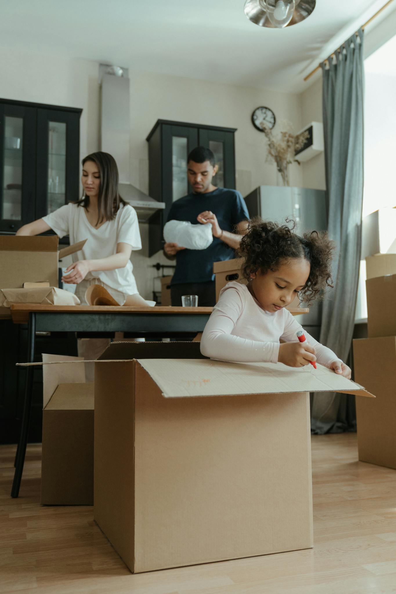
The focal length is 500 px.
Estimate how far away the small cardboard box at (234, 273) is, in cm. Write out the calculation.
Edge pixels: (215, 295), (307, 309)
True size ≈ 36.4 cm
Size in the image = √((307 - 215)² + (309 - 295)²) = 93 px
Depth = focal length × true size / size in the image = 500 × 36.4 / 93 = 195.7 cm
